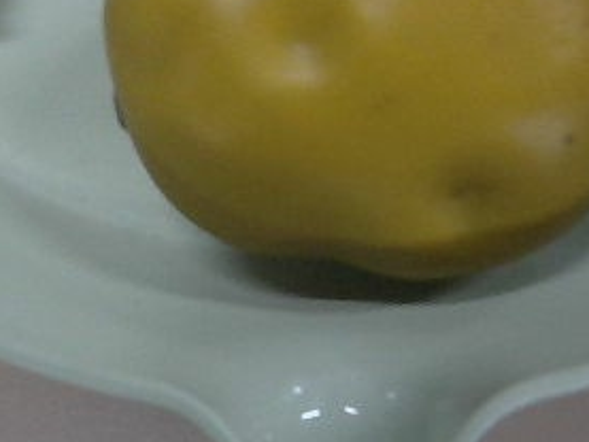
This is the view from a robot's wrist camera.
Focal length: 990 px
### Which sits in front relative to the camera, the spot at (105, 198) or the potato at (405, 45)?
potato at (405, 45)

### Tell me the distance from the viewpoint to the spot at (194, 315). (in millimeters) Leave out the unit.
161

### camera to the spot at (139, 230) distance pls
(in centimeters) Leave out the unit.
18.1

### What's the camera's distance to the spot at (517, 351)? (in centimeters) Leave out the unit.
14.7

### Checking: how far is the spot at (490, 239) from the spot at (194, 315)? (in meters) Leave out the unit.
0.049

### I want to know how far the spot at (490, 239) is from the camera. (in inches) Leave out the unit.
5.7

